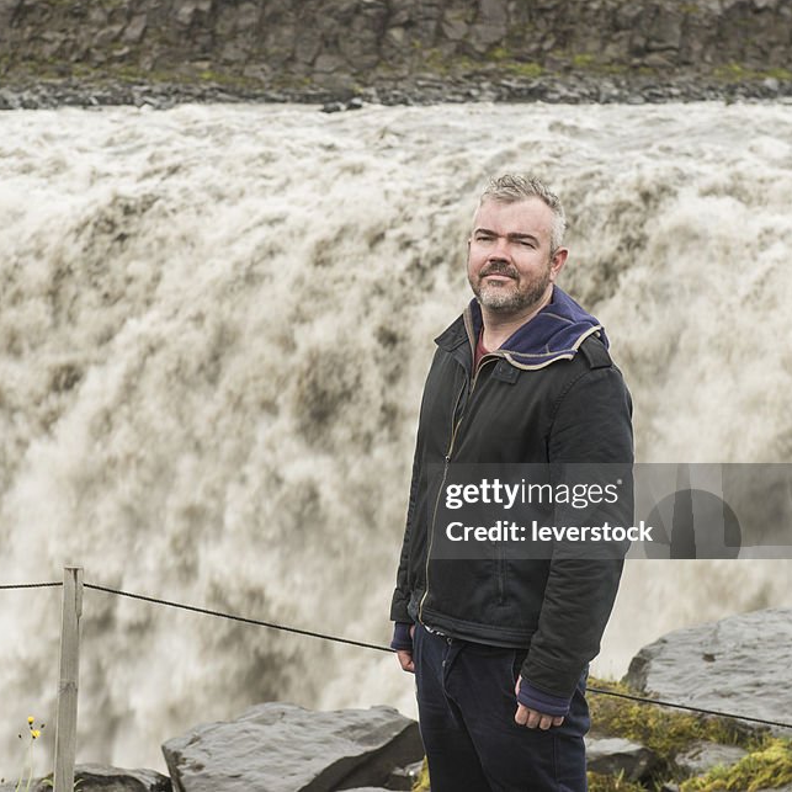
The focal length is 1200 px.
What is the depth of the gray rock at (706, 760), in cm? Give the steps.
Edges: (677, 767), (741, 747)
Physical size ≈ 33.8 cm
Size in the image = √((741 − 677)² + (767 − 747)²) = 67 px
Depth = focal length × physical size ÷ size in the image = 1200 × 33.8 ÷ 67 = 605.4 cm
